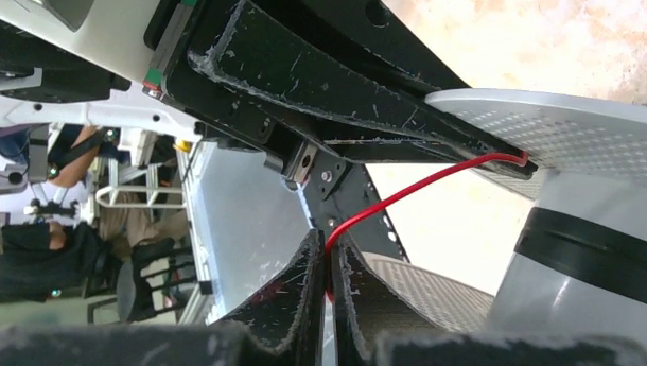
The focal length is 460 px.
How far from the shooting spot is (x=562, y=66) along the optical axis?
299 mm

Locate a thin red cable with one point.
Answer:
(421,184)

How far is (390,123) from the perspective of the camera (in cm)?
14.8

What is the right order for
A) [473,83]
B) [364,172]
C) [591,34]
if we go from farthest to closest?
[364,172], [473,83], [591,34]

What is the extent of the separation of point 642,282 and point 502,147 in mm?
59

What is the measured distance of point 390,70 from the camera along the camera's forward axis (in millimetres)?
149

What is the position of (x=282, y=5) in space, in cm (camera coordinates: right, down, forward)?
(-1.2, -5.3, 13.7)

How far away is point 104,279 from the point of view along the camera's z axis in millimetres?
2915

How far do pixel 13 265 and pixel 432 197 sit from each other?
2912 millimetres

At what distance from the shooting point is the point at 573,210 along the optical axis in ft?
0.48

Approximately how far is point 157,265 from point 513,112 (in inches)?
135.08

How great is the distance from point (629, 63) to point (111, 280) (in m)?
3.16

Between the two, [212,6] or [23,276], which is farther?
[23,276]

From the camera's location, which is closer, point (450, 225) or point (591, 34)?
point (591, 34)

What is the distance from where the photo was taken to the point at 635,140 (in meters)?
0.10

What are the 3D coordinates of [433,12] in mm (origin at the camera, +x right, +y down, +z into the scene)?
(100, -155, 408)

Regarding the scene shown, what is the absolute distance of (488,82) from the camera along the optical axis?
35.2 centimetres

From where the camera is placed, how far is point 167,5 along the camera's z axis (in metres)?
0.13
